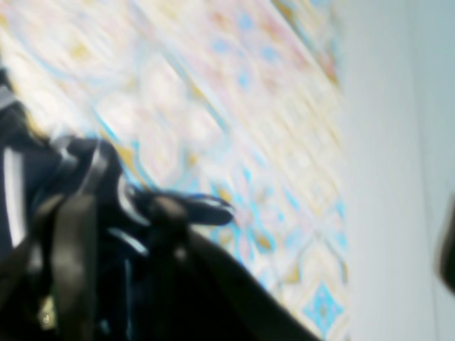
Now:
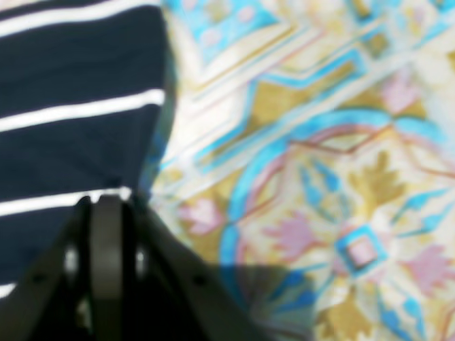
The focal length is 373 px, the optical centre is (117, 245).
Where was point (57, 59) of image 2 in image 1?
out of view
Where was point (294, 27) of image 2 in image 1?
out of view
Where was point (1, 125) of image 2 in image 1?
out of view
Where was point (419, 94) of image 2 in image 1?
out of view
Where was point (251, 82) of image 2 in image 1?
out of view
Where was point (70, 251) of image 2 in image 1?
on the gripper
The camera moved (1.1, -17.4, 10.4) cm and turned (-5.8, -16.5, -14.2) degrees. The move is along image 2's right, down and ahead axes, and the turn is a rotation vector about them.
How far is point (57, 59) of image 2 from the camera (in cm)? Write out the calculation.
In image 1: out of view, so can't triangulate
Estimated depth ~ 11.2 cm
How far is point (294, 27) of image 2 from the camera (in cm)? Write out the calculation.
In image 1: out of view, so can't triangulate
Estimated depth ~ 11.1 cm
